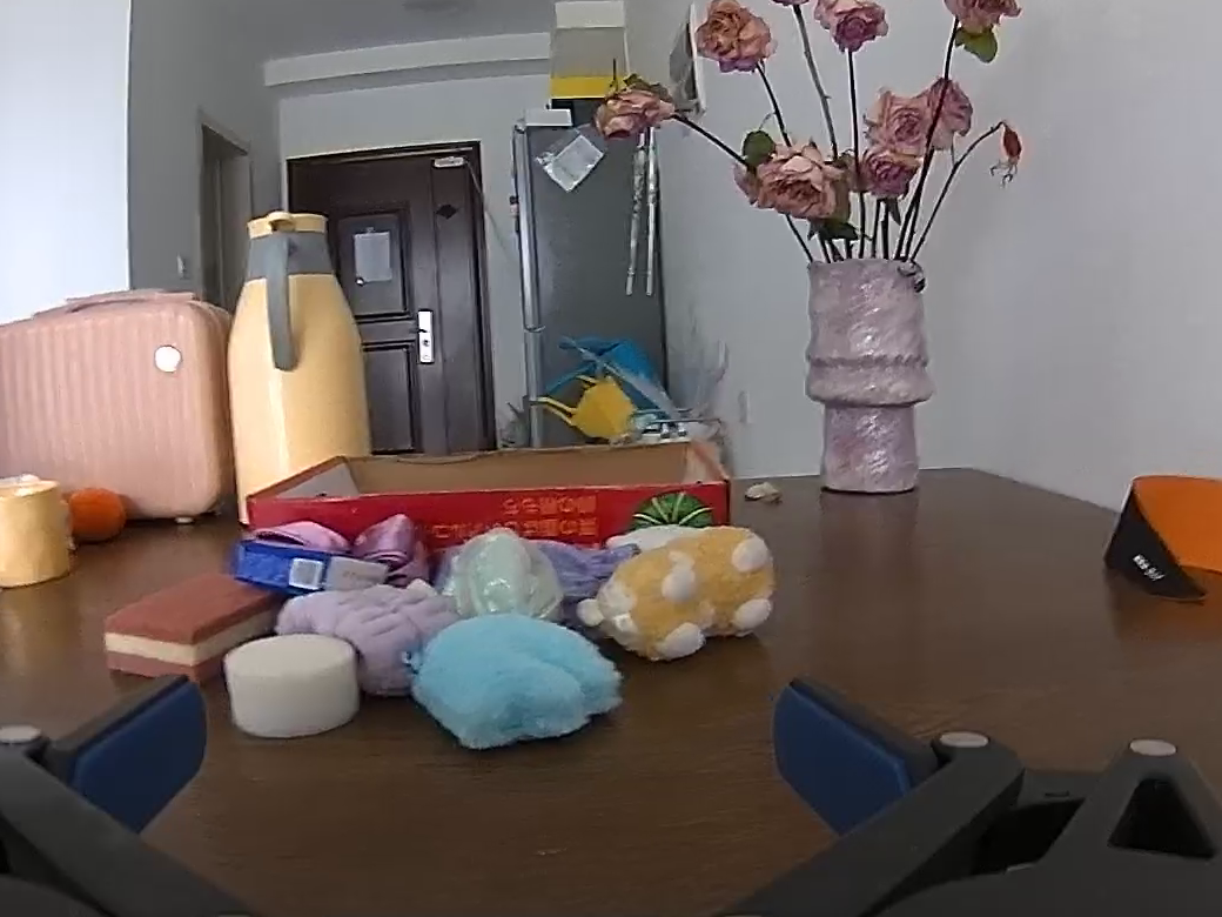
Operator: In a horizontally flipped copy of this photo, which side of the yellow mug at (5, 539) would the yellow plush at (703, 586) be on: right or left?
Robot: left
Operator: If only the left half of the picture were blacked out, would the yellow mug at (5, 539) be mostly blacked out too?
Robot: yes
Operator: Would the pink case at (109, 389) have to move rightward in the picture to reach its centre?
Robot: yes
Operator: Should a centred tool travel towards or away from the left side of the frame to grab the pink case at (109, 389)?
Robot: towards
